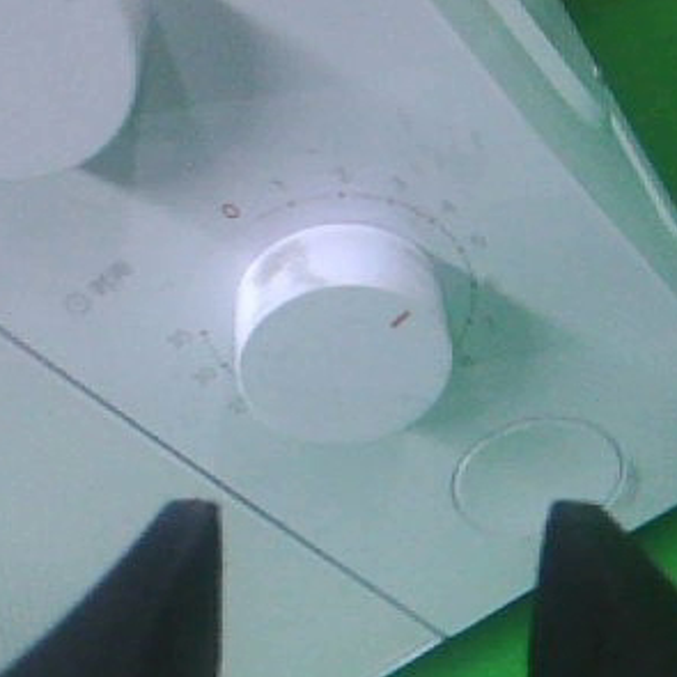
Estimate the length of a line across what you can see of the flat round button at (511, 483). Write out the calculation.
True span ≈ 3.5 cm
Edge pixels: (454, 504), (616, 445)
Span in the image = √((616 − 454)² + (504 − 445)²) = 172 px
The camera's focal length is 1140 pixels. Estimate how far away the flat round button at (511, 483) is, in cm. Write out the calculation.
Distance from the camera = focal length × true span ÷ span in the image = 1140 × 3.5 ÷ 172 = 23.2 cm
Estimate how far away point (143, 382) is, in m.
0.207
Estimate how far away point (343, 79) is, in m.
0.177
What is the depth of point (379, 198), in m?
0.189
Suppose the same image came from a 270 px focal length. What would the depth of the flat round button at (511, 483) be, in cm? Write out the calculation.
Distance from the camera = focal length × true span ÷ span in the image = 270 × 3.5 ÷ 172 = 5.5 cm
